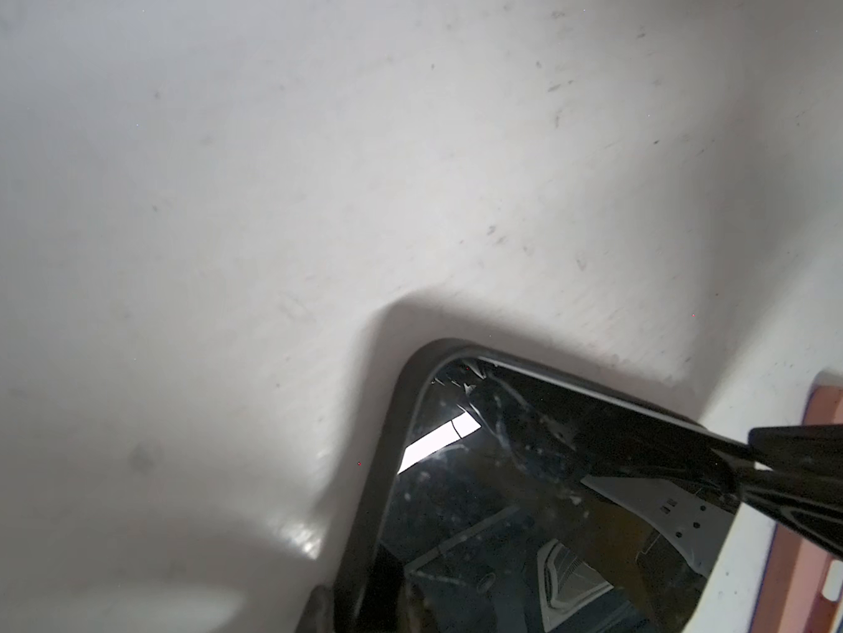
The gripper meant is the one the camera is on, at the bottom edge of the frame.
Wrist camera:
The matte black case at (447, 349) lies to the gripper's right.
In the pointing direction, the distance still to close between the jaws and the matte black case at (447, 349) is 19 mm.
